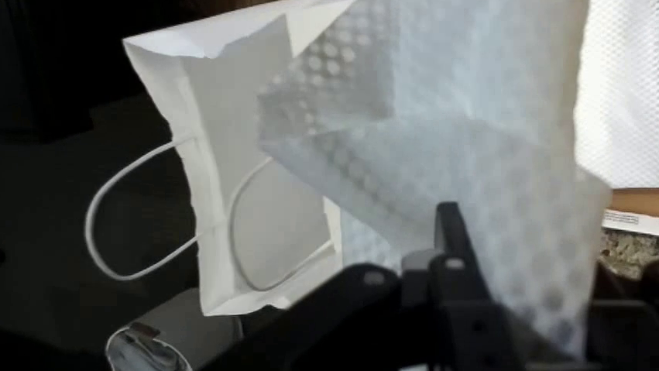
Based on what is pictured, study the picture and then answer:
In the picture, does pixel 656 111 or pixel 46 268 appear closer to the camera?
pixel 656 111

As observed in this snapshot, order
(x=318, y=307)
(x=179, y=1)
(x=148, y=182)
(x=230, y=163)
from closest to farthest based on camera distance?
(x=318, y=307), (x=230, y=163), (x=179, y=1), (x=148, y=182)

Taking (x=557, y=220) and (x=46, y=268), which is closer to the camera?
(x=557, y=220)

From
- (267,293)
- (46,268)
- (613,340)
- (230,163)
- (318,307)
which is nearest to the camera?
(613,340)

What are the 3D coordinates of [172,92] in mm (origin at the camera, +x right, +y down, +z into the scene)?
(-108, -64, 406)

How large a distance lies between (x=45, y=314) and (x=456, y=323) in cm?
310.6

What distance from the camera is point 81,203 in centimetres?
241.4

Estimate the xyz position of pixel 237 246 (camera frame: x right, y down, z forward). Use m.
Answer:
(-0.073, 0.049, 0.464)

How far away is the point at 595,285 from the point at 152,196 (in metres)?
2.224

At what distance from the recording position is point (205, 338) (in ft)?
6.759

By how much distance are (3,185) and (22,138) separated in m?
1.620

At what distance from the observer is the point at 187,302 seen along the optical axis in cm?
216.0

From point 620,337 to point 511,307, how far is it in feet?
0.090

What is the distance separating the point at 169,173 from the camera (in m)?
2.138

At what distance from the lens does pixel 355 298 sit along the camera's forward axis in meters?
0.113

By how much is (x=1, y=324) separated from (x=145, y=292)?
1.145m

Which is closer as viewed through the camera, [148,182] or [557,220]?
[557,220]

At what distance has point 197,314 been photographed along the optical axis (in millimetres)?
2103

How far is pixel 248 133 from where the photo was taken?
412 mm

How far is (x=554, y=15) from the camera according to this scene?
0.447 feet

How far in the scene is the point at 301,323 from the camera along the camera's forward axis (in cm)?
10.6

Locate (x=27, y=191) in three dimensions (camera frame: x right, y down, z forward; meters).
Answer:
(-1.291, 0.027, 2.575)

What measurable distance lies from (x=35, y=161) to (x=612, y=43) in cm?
245.4
